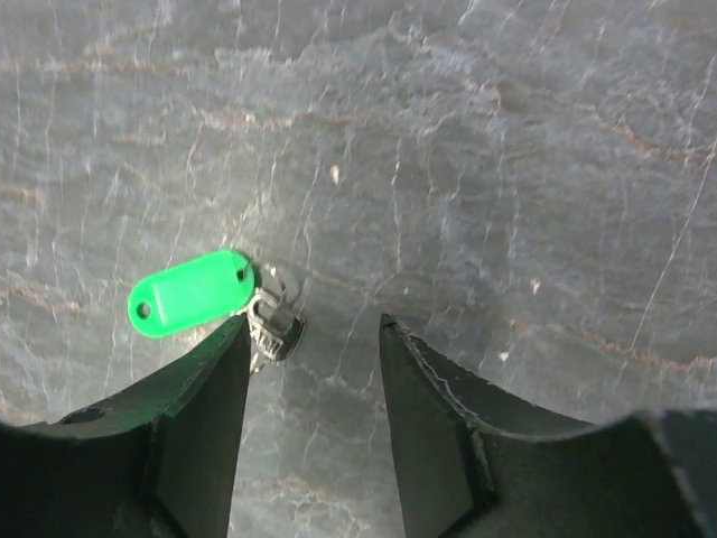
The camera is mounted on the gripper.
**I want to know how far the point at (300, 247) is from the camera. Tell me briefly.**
About 16.3 centimetres.

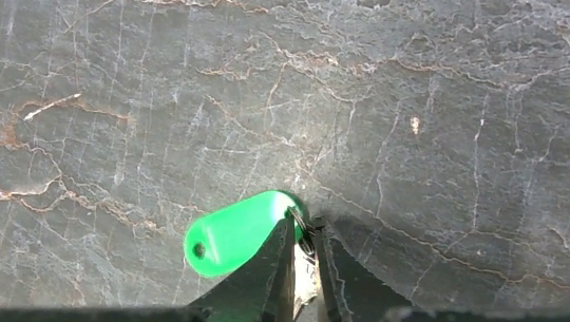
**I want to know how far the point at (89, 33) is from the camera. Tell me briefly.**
About 19.8 centimetres.

